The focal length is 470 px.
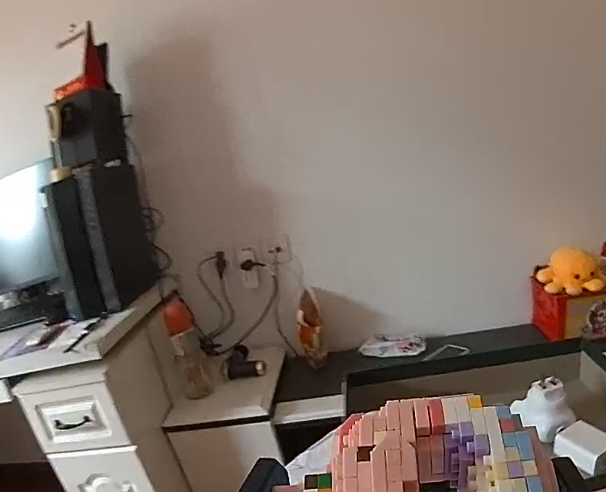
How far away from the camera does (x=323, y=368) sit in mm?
1355

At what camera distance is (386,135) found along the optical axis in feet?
4.420

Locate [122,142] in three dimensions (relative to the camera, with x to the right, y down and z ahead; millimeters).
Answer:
(-533, -317, 1295)

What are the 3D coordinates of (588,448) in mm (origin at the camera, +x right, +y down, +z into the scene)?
(239, 167, 320)

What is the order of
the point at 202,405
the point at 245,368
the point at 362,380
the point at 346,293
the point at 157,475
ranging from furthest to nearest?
the point at 346,293 > the point at 245,368 > the point at 202,405 > the point at 157,475 > the point at 362,380

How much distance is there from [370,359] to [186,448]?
59.4 cm

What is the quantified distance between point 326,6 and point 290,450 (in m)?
1.264

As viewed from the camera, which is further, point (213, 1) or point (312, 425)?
point (213, 1)

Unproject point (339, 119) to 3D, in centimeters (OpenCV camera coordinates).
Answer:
(9.3, -37.2, 135.2)

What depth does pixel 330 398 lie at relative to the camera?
1.169 m

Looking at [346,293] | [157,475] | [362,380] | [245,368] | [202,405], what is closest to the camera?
[362,380]

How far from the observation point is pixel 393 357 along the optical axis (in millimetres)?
1318

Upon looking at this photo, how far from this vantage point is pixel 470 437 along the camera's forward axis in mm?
91

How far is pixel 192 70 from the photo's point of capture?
4.478 ft

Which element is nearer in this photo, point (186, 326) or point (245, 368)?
point (186, 326)

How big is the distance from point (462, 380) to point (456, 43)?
1144mm

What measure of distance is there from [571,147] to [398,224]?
1.987 ft

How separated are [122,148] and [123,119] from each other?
92 millimetres

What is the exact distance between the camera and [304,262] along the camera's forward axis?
1425 mm

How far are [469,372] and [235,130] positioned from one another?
109.6cm

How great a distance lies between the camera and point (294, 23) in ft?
4.328

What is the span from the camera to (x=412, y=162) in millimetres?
1352
